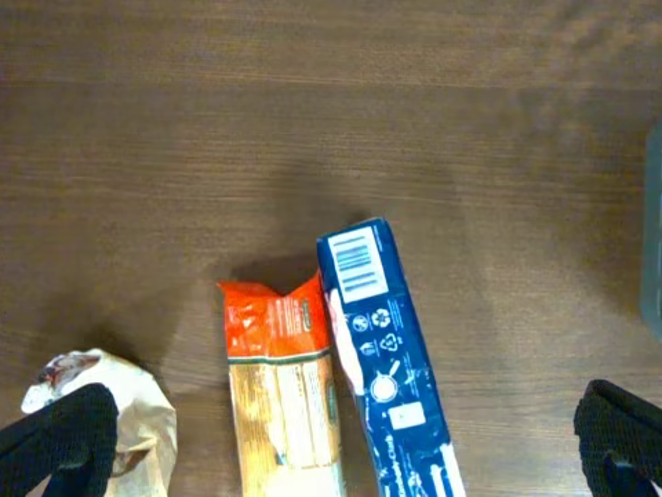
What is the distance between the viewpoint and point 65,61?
42.7cm

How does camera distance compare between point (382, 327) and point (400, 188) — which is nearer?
point (382, 327)

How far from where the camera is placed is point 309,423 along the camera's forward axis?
13.05 inches

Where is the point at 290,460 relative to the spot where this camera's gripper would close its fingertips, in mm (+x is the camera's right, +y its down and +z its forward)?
(-35, 123, 239)

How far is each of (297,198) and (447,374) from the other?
0.20m

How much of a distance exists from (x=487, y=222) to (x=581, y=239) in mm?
79

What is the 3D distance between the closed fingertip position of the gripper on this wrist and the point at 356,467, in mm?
305

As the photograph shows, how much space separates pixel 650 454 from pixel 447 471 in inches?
10.04

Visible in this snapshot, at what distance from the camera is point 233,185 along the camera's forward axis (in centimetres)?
39.7

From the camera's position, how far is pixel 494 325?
36.1cm

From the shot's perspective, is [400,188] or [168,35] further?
[168,35]

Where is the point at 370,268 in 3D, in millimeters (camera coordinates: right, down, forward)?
(27, 13, 301)

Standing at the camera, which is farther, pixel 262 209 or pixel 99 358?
pixel 262 209

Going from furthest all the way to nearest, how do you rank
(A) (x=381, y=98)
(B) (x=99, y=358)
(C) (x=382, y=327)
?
(A) (x=381, y=98), (B) (x=99, y=358), (C) (x=382, y=327)

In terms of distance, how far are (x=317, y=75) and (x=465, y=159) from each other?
15.0 centimetres

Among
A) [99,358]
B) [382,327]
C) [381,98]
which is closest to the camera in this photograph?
[382,327]

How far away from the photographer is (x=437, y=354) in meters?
0.36

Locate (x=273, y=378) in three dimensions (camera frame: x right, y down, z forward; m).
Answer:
(-0.042, 0.097, 0.337)

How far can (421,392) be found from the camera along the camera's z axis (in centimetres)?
29.2

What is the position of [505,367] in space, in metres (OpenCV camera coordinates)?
(0.143, 0.098, 0.357)

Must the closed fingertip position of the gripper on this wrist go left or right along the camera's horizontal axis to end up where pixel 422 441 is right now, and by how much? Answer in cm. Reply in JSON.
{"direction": "right", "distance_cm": 5.5}

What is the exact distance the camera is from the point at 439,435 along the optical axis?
28.9cm

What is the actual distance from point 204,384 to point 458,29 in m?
0.38

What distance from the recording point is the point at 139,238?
40.3 centimetres

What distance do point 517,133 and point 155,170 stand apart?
318 mm

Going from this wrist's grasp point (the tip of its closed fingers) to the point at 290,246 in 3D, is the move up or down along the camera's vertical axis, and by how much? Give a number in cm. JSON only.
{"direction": "up", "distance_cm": 3.6}

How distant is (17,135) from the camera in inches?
16.75
